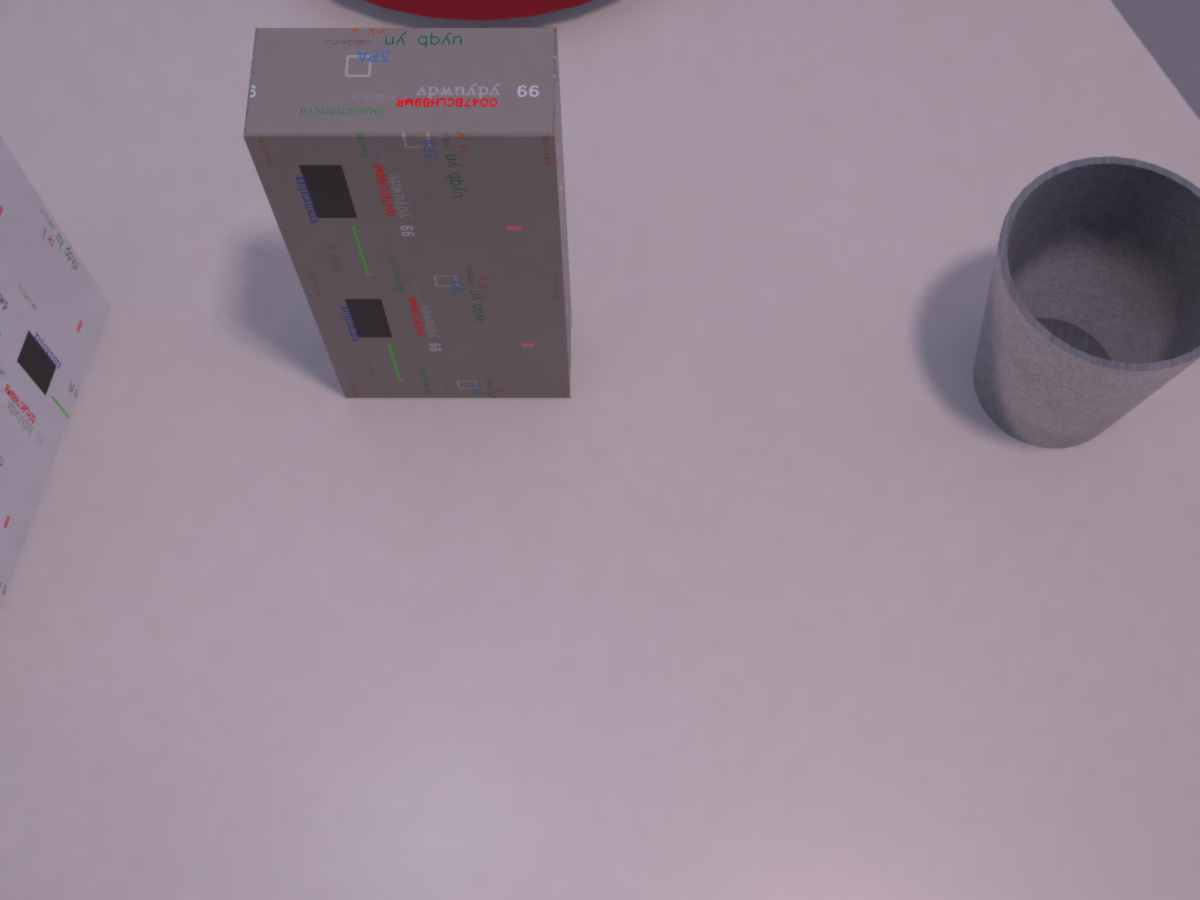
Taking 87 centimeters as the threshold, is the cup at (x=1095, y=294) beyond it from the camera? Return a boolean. False
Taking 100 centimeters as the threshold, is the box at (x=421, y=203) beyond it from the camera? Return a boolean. False
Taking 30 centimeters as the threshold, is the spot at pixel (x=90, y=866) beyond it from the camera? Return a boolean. True
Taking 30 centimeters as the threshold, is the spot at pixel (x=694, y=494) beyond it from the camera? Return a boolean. True
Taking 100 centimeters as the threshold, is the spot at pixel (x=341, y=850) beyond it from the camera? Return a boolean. False
